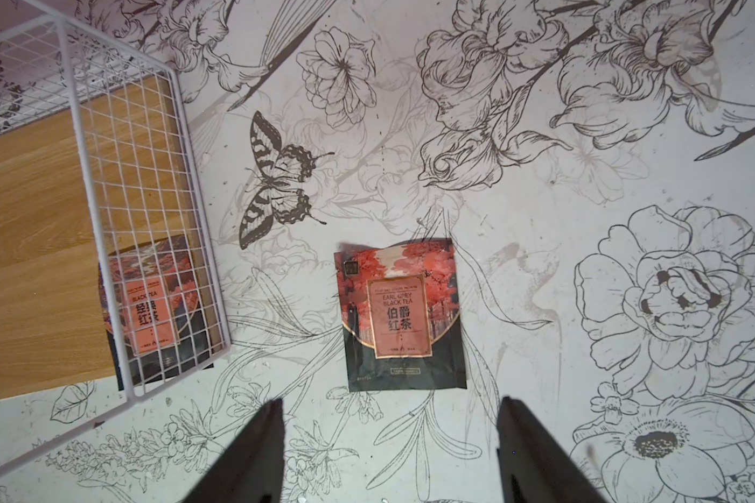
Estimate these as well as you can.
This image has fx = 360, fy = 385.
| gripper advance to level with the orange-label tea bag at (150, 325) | 13.2 cm |
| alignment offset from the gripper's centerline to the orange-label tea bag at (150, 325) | 17.0 cm to the left, 8.8 cm down |
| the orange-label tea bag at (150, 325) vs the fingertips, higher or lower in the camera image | higher |
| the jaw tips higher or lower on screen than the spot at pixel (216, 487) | higher |
